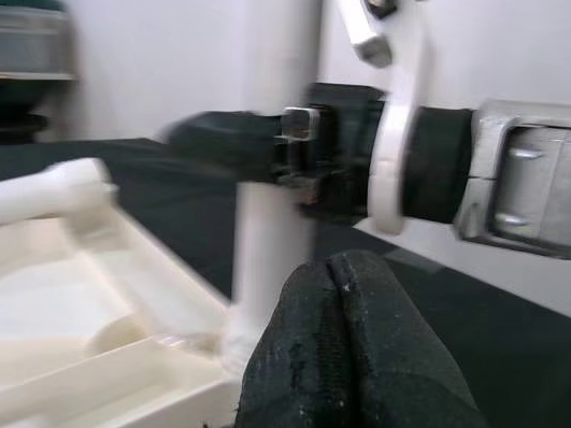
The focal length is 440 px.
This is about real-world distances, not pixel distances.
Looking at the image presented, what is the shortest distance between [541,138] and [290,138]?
0.298ft

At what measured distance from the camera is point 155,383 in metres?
0.25

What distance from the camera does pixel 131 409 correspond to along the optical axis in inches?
9.44

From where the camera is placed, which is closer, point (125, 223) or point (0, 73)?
point (125, 223)

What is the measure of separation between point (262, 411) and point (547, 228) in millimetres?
137

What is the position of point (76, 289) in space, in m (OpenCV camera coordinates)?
(-0.165, 0.060, 0.347)

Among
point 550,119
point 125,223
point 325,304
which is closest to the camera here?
point 325,304

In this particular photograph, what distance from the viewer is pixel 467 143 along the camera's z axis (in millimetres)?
163

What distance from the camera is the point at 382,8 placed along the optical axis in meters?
0.16

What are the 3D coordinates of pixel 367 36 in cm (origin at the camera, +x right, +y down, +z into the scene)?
(3.1, -6.8, 16.6)

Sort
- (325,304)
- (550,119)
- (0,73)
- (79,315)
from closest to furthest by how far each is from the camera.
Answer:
(325,304), (550,119), (79,315), (0,73)

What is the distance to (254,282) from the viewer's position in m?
0.22

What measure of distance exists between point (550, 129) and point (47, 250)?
40.0cm

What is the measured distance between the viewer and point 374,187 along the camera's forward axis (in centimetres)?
16.8

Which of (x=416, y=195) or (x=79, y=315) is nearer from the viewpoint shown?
(x=416, y=195)

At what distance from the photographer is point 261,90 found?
0.620 ft

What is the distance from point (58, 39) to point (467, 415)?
1.18 meters

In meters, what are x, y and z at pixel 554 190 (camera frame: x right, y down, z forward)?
(0.096, -0.008, 0.151)

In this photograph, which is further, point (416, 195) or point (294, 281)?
point (416, 195)

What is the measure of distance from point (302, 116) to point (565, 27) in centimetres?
30.5

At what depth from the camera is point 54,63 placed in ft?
3.38

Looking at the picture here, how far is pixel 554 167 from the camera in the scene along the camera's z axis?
150mm
